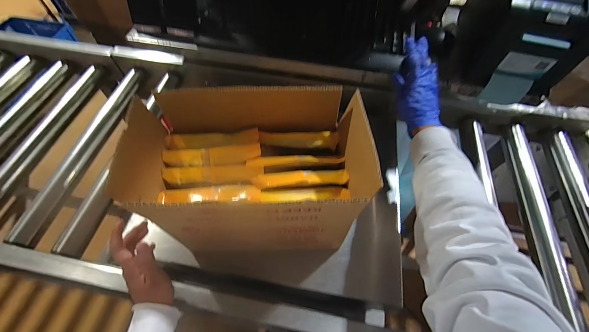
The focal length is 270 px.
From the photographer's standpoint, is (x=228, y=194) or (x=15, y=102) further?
(x=15, y=102)

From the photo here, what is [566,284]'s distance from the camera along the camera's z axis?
1.519 feet

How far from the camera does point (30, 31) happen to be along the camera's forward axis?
6.494 feet

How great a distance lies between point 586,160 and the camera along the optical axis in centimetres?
62.6

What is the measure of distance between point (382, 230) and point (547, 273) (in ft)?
0.953

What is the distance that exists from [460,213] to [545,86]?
0.368m

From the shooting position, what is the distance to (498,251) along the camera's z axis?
0.268m

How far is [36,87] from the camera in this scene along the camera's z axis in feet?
2.381

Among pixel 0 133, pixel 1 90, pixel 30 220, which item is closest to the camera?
pixel 30 220

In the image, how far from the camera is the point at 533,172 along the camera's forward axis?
22.72 inches

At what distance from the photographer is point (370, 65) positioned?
52.6 centimetres

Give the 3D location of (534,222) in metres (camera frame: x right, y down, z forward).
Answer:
(0.483, 0.113, 0.538)

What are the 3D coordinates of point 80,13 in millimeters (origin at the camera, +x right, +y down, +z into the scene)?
(-688, -489, 861)

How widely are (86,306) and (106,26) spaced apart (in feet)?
4.238

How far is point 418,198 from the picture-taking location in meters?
0.392

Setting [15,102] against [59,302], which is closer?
[15,102]

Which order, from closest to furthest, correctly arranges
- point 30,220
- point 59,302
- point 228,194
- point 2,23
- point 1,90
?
point 228,194 → point 30,220 → point 1,90 → point 59,302 → point 2,23

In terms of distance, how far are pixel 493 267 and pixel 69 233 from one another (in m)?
0.665

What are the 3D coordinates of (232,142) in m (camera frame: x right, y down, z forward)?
(-0.100, -0.038, 0.431)

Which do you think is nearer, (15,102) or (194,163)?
(194,163)

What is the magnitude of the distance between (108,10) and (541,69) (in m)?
1.098

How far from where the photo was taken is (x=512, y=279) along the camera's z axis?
24.8cm

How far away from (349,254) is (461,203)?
213 millimetres
